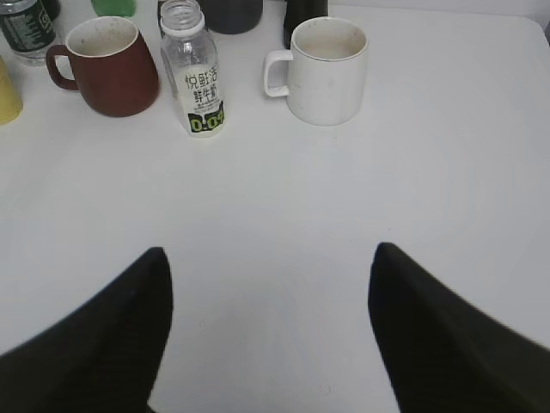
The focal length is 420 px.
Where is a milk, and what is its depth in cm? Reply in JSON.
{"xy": [196, 76], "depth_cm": 40.4}
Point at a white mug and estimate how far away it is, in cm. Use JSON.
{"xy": [326, 74], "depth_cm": 43.0}
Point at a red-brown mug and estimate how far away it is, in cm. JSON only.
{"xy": [111, 69], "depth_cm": 43.9}
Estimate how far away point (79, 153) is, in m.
0.457
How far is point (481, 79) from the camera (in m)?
0.517
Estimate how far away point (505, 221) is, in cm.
39.7
